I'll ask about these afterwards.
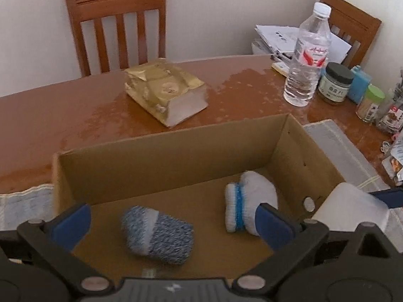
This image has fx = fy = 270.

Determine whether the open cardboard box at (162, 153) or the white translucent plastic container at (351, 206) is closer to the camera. The white translucent plastic container
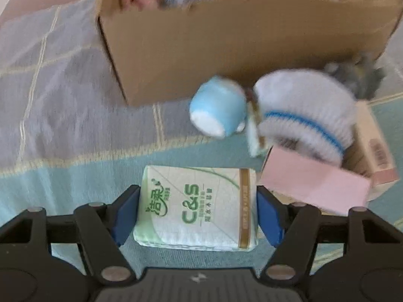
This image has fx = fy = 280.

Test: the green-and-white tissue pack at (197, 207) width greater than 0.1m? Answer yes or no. No
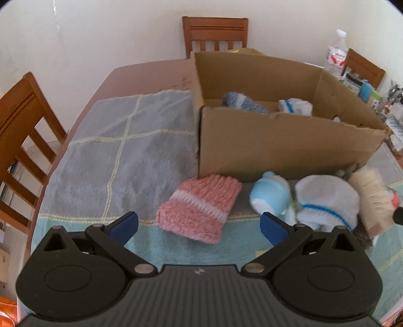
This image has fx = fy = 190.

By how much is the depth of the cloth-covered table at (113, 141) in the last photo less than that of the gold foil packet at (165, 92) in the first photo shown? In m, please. 0.132m
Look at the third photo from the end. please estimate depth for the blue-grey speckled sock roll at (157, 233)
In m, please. Around 0.265m
